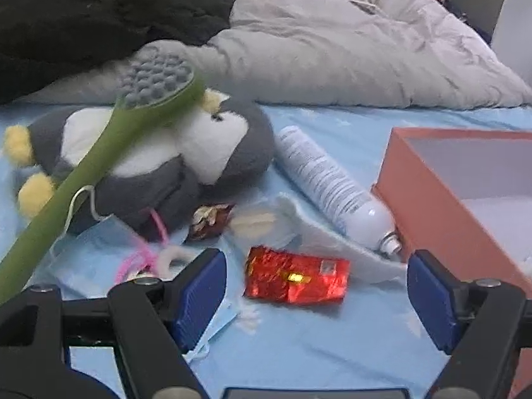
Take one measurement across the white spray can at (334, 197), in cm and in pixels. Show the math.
Real span ≈ 5.4 cm
Edge pixels: (322, 211), (352, 178)
Span in the image = √((352 - 322)² + (211 - 178)²) = 45 px
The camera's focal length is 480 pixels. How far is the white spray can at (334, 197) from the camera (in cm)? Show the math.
Depth = focal length · real span / span in the image = 480 · 5.4 / 45 = 57.6 cm
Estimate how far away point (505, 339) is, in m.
0.076
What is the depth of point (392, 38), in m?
1.159
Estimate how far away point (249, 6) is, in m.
1.060
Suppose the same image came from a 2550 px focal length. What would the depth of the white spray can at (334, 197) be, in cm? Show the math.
Depth = focal length · real span / span in the image = 2550 · 5.4 / 45 = 306.0 cm
